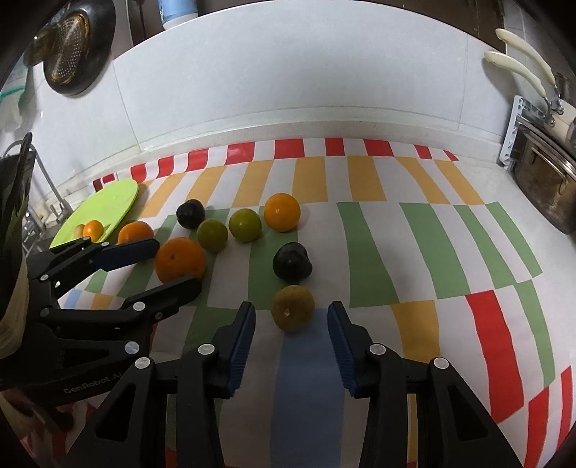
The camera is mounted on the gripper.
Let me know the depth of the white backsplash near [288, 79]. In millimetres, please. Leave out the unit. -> 252
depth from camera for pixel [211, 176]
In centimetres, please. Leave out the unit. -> 28.5
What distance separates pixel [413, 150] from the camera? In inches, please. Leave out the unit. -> 11.2
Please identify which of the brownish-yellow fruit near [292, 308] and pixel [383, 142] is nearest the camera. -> brownish-yellow fruit near [292, 308]
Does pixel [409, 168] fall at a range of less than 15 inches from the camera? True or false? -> True
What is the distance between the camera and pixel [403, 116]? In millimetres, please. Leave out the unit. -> 277
